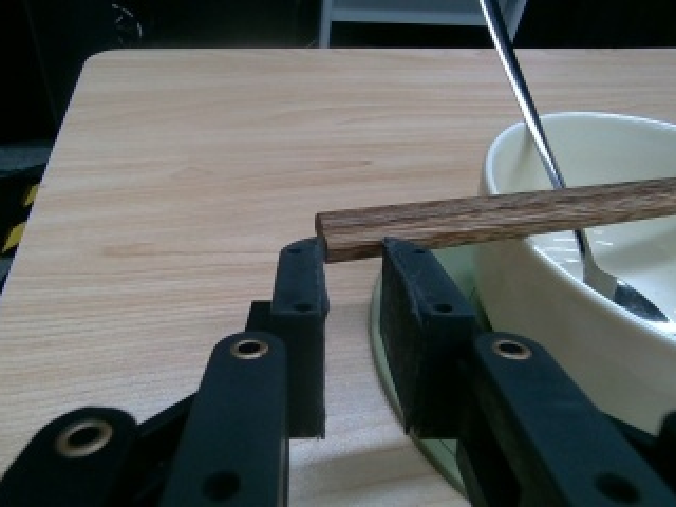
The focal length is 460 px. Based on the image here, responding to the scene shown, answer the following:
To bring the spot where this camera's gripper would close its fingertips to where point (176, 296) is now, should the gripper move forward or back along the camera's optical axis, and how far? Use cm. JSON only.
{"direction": "forward", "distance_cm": 6.8}

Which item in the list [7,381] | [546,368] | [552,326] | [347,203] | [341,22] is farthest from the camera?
[341,22]

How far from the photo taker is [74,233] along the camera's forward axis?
20.0cm

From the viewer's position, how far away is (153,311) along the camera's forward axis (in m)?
0.175

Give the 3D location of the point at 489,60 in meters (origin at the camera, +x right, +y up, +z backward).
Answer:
(0.132, 0.170, -0.412)

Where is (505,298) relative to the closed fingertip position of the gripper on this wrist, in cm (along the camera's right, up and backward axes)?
(4.4, -0.5, -1.4)

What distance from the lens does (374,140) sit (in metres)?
0.289

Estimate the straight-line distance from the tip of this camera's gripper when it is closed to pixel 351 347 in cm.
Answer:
6.7

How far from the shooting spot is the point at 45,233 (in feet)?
0.648

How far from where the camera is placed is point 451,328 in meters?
0.075

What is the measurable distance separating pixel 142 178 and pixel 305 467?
16.9cm

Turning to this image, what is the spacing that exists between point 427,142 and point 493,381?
0.248m

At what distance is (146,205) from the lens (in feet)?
0.718

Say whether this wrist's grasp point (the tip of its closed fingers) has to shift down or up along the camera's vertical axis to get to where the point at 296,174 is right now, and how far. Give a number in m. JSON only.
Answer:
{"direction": "up", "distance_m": 0.051}

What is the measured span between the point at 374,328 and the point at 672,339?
9.5cm

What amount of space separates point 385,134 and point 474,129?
64 millimetres

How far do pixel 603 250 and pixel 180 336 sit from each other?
0.176 meters

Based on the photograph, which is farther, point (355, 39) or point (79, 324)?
point (355, 39)

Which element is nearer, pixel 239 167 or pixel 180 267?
pixel 180 267

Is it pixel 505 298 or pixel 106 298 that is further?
pixel 106 298

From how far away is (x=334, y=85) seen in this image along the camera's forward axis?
0.342 m

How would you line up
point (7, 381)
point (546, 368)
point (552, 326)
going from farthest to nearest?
point (7, 381)
point (552, 326)
point (546, 368)

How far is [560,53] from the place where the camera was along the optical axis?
44.2cm

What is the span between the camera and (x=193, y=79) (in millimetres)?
325

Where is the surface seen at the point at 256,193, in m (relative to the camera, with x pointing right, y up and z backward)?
(-0.042, 0.031, -0.236)

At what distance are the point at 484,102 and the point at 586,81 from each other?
0.387 feet

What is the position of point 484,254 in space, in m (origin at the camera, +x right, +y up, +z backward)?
(0.043, 0.000, -0.138)
